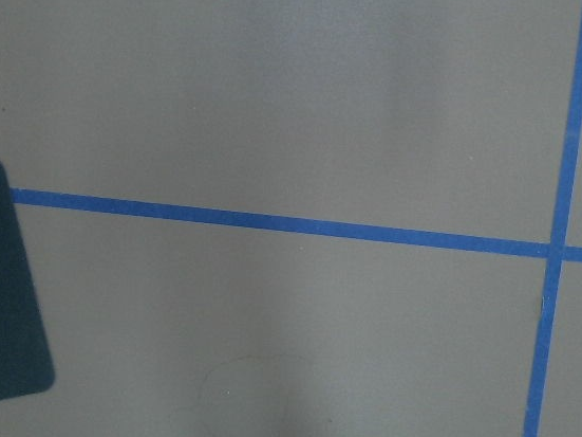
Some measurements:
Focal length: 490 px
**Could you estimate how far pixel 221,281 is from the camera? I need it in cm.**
It's 33.4 centimetres away.

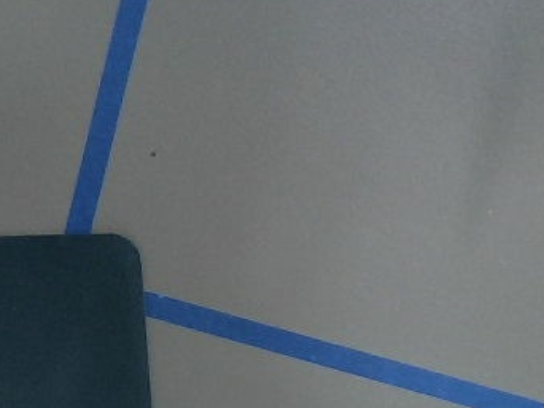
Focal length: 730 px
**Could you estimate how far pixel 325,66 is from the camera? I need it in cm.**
It's 27.6 centimetres away.

